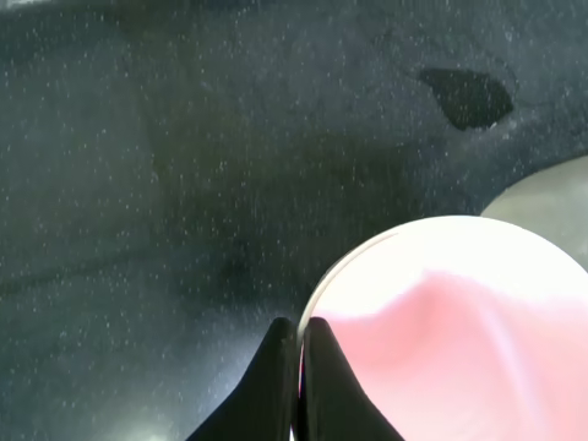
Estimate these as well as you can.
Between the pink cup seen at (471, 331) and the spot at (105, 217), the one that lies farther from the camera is the spot at (105, 217).
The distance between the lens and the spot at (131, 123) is 7 in.
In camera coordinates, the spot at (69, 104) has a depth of 6 in.
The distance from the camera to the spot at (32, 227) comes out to 6 in.
